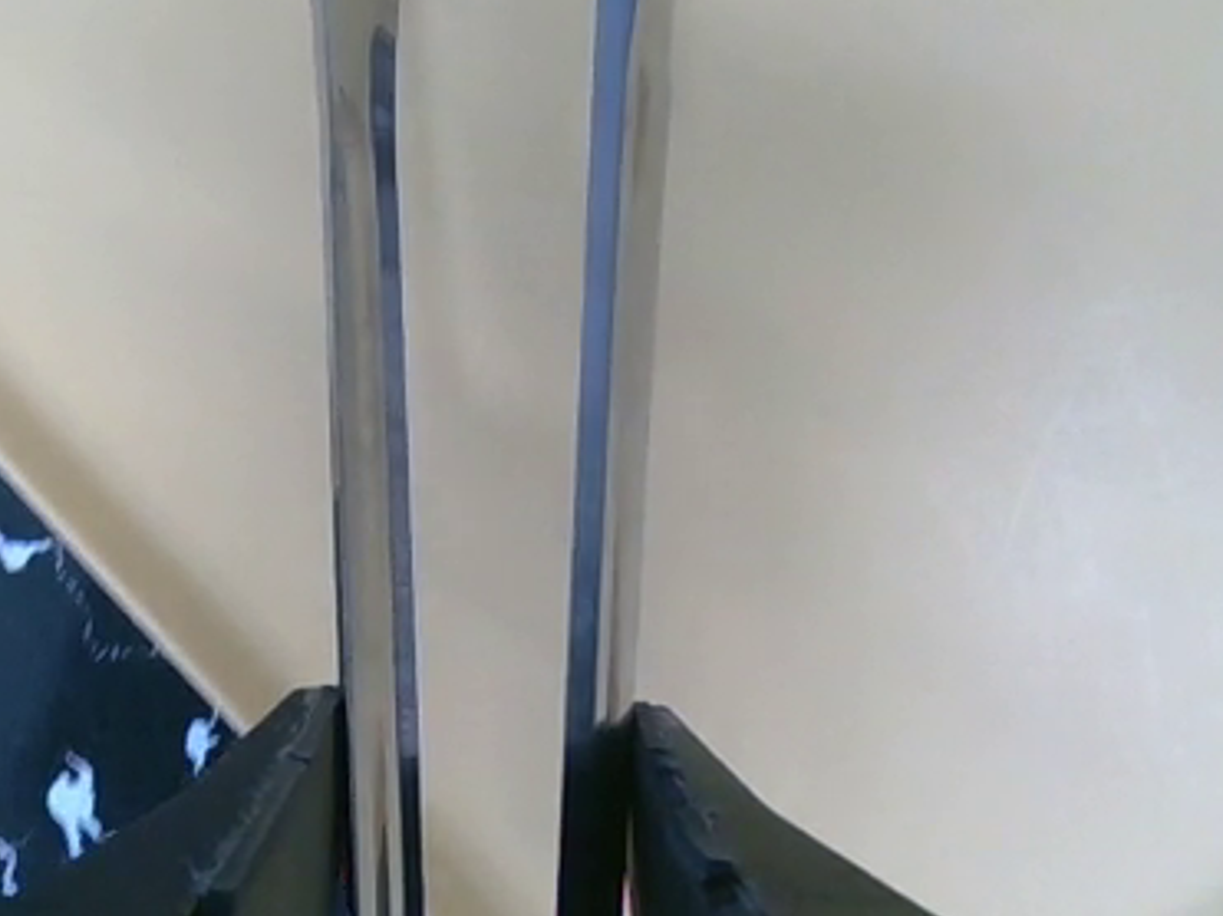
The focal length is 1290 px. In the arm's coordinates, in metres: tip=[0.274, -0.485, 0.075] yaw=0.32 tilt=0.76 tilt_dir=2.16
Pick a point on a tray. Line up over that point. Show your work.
Tray: at (1030, 364)
Spot straight below the gripper: (573, 651)
Error right in the picture ≈ 0.063 m
Error up in the picture ≈ 0.044 m
Picture right, in the arm's axes = (cos(yaw), sin(yaw)) = (cos(0.32), sin(0.32)) = (0.949, 0.315)
Picture up, in the arm's axes = (-sin(yaw), cos(yaw)) = (-0.315, 0.949)
Move = error right * picture right + error up * picture up = 0.063 * (0.949, 0.315) + 0.044 * (-0.315, 0.949) = (0.046, 0.062) m
Goal = tip + move = (0.274, -0.485) + (0.046, 0.062) = (0.320, -0.423) m
Length of the move = sqrt(0.046^2 + 0.062^2) = 0.077 m
Lined up to begin with (within 0.02 m)? 0.077 >= 0.02, so no
